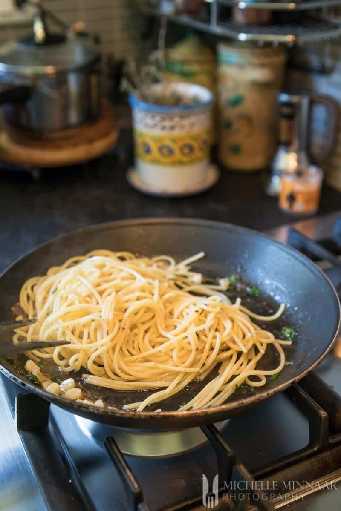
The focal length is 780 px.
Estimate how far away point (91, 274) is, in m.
0.791
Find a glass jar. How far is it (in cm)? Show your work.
Pixel: (301, 191)
Opposite edges: (289, 213), (314, 165)
Apparent span = sqrt((314 - 289)**2 + (213 - 165)**2) = 54 px
Physical span ~ 6.8 cm
Depth = focal length * physical span / apparent span = 780 * 6.8 / 54 = 98.2 cm
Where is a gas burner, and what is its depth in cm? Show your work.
Pixel: (148, 438)
Opposite edges: (83, 432), (221, 431)
Apparent span = sqrt((221 - 83)**2 + (432 - 431)**2) = 138 px
Physical span ~ 12.3 cm
Depth = focal length * physical span / apparent span = 780 * 12.3 / 138 = 69.5 cm
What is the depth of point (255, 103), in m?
1.058
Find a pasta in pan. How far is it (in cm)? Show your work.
Pixel: (146, 327)
Opposite edges: (20, 297), (284, 360)
Apparent span = sqrt((284 - 20)**2 + (360 - 297)**2) = 271 px
Physical span ~ 25.8 cm
Depth = focal length * physical span / apparent span = 780 * 25.8 / 271 = 74.3 cm
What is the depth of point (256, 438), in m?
0.701
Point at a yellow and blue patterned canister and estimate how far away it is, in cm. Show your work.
Pixel: (173, 139)
Opposite edges: (164, 187), (183, 84)
Apparent span = sqrt((183 - 164)**2 + (187 - 84)**2) = 105 px
Physical span ~ 13.5 cm
Depth = focal length * physical span / apparent span = 780 * 13.5 / 105 = 100.3 cm
